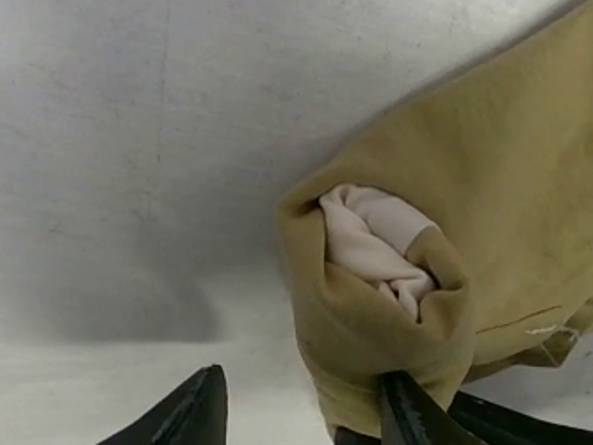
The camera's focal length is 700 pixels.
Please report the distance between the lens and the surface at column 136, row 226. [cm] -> Roughly 13.4 centimetres from the viewpoint.
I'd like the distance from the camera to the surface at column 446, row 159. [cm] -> Roughly 13.6 centimetres.
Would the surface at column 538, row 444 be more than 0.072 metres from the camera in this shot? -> yes
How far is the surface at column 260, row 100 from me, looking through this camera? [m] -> I'd say 0.124 metres.
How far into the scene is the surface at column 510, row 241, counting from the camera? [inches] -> 6.0 inches or so.
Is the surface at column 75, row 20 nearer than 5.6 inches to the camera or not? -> yes
